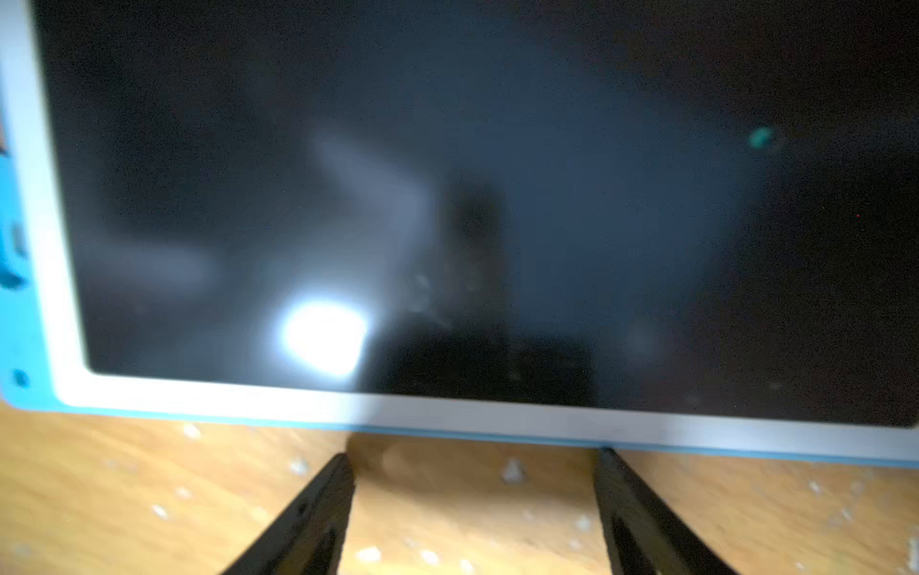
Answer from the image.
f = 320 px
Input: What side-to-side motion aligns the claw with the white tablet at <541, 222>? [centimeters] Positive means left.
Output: -2.0
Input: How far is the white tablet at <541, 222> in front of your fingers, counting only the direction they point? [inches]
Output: 0.7
